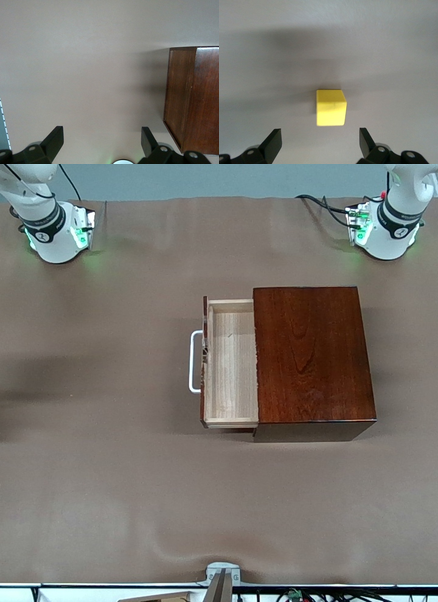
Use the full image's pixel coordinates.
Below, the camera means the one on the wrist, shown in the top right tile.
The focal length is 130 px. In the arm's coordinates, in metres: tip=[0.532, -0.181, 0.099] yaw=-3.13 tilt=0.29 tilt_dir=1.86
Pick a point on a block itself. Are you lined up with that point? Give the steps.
Block itself: pixel (331, 107)
Going straight down, the gripper lands at: (319, 106)
Gap right in the image ≈ 0.019 m
Gap up in the image ≈ -0.002 m
Image right, in the arm's axes = (cos(yaw), sin(yaw)) = (cos(-3.13), sin(-3.13)) = (-1.000, -0.012)
Image up, in the arm's axes = (-sin(yaw), cos(yaw)) = (0.012, -1.000)
Move = gap right * image right + gap up * image up = 0.019 * (-1.000, -0.012) + (-0.002) * (0.012, -1.000) = (-0.019, 0.002) m
Target = tip + move = (0.532, -0.181) + (-0.019, 0.002) = (0.513, -0.179) m
Distance to move = sqrt((-0.019)^2 + 0.002^2) = 0.019 m
Lined up (within 0.02 m)? 0.019 < 0.02, so yes
